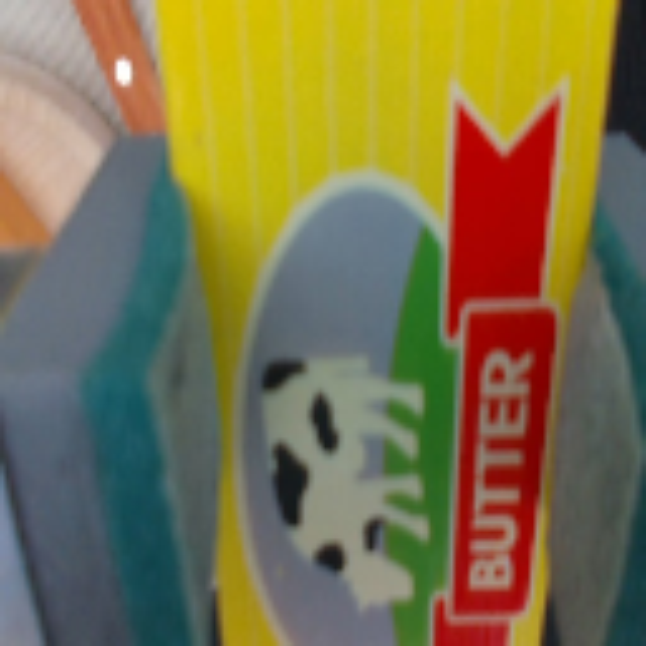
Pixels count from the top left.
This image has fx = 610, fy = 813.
Work out how much farther pixel <58, 148> lies from the camera than pixel <386, 153> does. (Unit: meters) 0.19 m
What's the distance to pixel <335, 497> from the camera position in meters? 0.07 m
What's the z-distance of pixel <416, 557> from the camera in meters? 0.08 m
In this picture, how far from the camera is pixel <446, 254> in meters? 0.06 m
